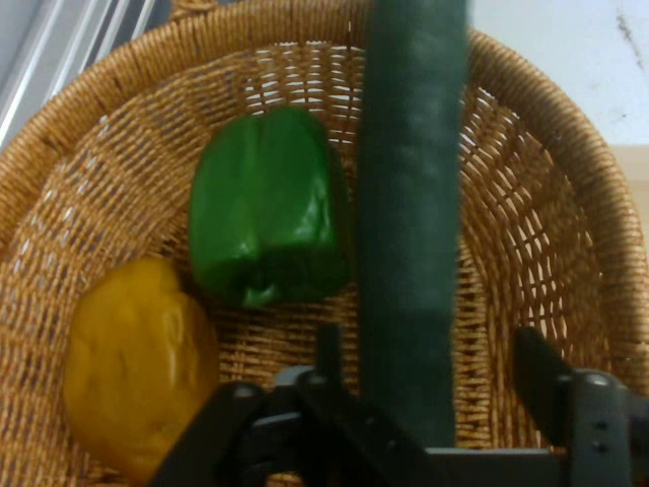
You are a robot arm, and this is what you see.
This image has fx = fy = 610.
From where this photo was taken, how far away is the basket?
about 256 mm

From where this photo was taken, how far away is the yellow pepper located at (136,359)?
about 234 mm

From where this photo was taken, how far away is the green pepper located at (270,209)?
about 236 mm

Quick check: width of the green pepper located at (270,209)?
about 66 mm

